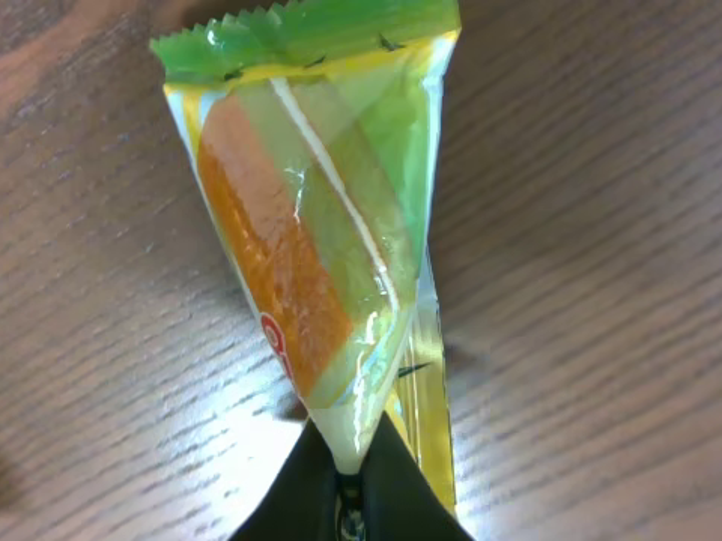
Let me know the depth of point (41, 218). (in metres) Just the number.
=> 0.113
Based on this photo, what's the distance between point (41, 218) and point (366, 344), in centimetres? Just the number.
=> 8.9
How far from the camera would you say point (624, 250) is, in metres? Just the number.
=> 0.114
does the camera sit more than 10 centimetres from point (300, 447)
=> no
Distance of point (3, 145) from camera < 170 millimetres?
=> yes
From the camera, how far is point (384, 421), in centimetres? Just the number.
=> 8.5
